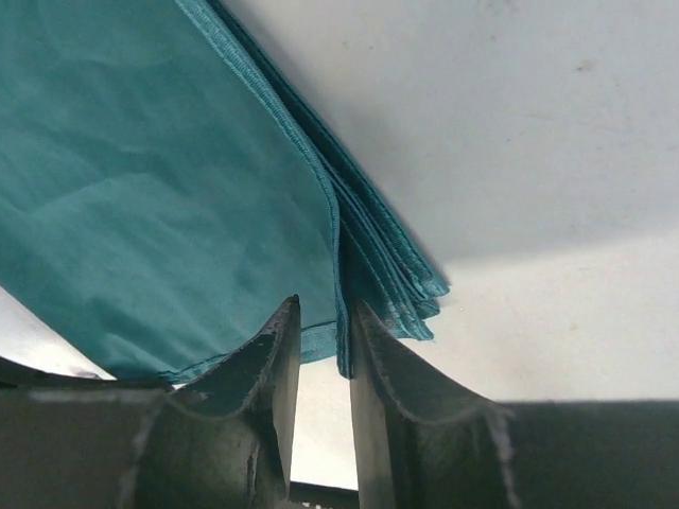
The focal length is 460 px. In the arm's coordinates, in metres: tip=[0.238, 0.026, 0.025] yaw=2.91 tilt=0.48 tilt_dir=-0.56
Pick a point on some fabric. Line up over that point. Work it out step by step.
Fabric: pixel (104, 147)
Spot straight below the gripper: (338, 283)
Error right in the picture ~ -0.099 m
Error up in the picture ~ 0.027 m
Picture right, in the arm's axes = (cos(yaw), sin(yaw)) = (cos(2.91), sin(2.91)) = (-0.973, 0.230)
Picture up, in the arm's axes = (-sin(yaw), cos(yaw)) = (-0.230, -0.973)
Move = error right * picture right + error up * picture up = -0.099 * (-0.973, 0.230) + 0.027 * (-0.230, -0.973) = (0.090, -0.049) m
New position = tip + move = (0.238, 0.026) + (0.090, -0.049) = (0.328, -0.023) m
Length of the move = sqrt(0.090**2 + (-0.049)**2) = 0.102 m
Lined up before the move (within 0.02 m)? 0.102 >= 0.02, so no
